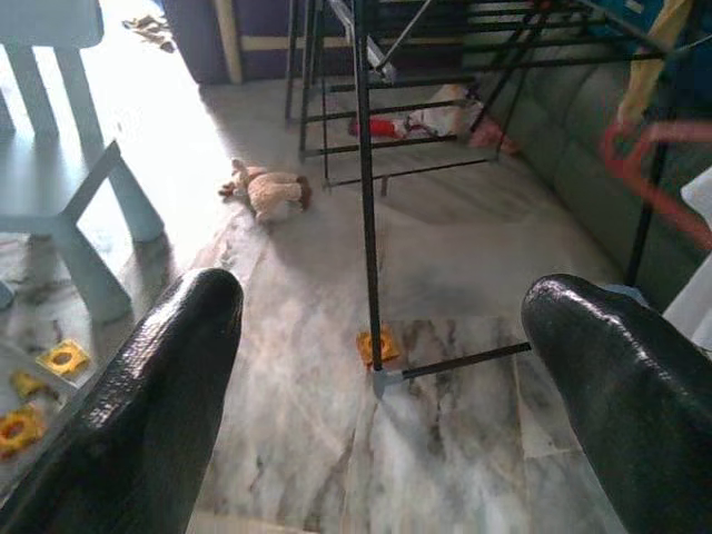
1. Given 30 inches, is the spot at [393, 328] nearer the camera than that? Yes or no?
No.
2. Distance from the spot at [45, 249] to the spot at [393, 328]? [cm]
80.5
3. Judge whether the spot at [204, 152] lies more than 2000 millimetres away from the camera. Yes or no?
No.
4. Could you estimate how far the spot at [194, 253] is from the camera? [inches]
41.5
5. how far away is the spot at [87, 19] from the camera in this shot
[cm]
77.6
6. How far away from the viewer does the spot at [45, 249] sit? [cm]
102.4
